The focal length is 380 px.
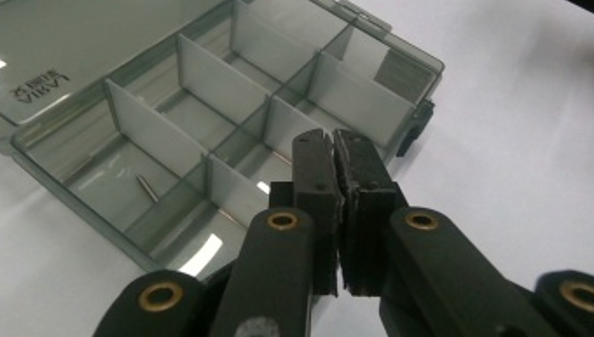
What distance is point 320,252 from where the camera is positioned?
0.08 metres

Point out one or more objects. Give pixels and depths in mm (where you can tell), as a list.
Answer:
- moulded lettering [37,89]: 197 mm
- clear organizer box [184,95]
- thin metal pin [147,185]: 195 mm

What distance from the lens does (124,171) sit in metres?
0.20

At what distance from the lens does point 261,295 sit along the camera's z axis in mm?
56

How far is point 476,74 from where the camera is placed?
310 millimetres

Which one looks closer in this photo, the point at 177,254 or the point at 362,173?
the point at 362,173

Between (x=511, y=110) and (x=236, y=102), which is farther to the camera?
(x=511, y=110)

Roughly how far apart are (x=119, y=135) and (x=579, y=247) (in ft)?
0.93

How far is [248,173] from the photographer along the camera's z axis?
8.42 inches

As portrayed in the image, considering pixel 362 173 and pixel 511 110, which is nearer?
pixel 362 173

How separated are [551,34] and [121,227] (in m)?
0.41

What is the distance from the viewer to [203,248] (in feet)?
0.61

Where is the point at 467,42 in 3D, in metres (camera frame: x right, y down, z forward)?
(0.149, -0.111, 0.331)

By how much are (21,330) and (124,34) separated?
0.19 meters

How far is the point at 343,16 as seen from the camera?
24.8 cm

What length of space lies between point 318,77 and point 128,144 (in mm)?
118

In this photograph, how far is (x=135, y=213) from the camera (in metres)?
0.19

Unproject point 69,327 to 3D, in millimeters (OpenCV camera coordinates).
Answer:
(-96, 67, 158)
